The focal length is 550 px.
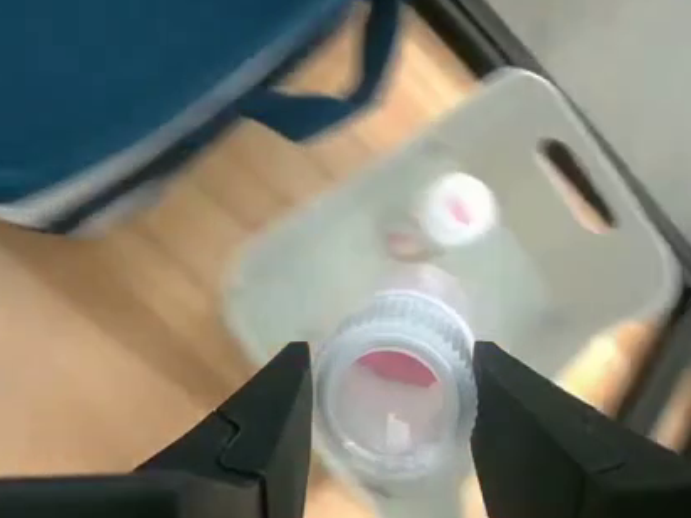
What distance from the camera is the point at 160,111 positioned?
0.150 meters

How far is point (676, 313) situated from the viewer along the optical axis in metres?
0.367

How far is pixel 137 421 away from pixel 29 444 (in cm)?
4.4

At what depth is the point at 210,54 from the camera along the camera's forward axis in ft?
0.538

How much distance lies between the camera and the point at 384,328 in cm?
10.1

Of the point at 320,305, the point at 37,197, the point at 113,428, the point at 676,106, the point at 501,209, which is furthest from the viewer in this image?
the point at 676,106

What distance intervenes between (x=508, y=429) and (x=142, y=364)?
0.685 ft

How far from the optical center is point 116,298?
0.254m

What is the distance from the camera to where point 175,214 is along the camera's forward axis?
274mm

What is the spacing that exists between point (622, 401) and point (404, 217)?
0.598ft

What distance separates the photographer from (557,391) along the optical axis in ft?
0.268

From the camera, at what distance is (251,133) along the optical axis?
29.8 centimetres

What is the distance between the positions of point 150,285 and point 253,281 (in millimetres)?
50

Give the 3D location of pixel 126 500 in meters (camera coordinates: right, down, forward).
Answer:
(-0.014, 0.015, 0.034)

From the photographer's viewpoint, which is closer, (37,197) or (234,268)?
(37,197)

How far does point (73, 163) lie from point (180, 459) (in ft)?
0.341

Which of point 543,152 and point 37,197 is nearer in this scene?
point 37,197

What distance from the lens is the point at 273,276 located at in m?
0.283

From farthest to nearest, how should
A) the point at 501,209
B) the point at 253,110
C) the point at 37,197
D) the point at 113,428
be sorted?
the point at 501,209 > the point at 113,428 > the point at 253,110 > the point at 37,197

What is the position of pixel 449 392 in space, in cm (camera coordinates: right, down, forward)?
(1.9, 2.4, 9.8)

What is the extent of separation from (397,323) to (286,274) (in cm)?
18.9

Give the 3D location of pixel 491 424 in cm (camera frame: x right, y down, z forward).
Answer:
(2.4, 2.7, 8.8)

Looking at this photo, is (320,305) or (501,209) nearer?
(320,305)
